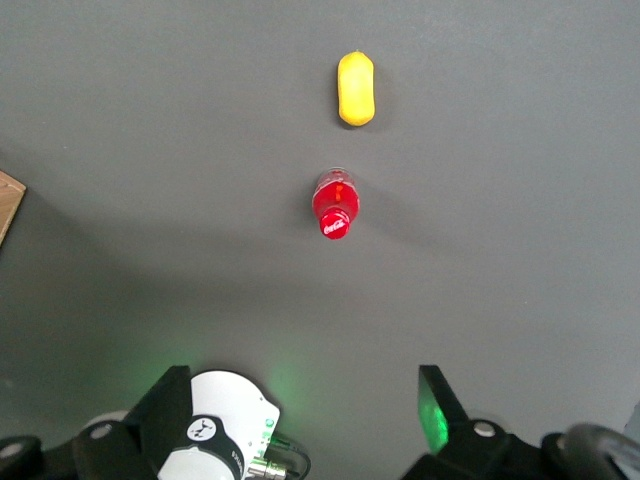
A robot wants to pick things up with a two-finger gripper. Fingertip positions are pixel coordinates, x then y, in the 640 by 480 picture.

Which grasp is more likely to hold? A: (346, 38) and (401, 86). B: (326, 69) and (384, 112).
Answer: B

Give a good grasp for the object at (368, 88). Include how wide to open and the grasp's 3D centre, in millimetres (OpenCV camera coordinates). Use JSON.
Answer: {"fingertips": [[330, 91], [380, 89]], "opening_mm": 61, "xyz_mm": [37, -184, 472]}

